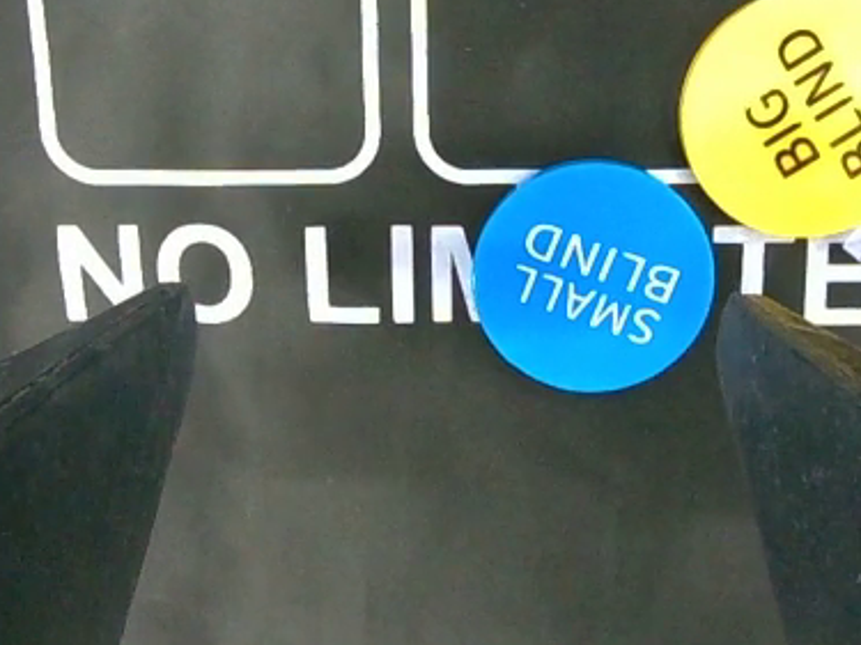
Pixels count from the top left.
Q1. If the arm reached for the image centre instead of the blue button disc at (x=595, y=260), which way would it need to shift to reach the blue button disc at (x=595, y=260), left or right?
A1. right

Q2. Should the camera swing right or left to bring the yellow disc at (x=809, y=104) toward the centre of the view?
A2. right

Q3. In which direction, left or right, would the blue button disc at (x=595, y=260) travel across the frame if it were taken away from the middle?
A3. right

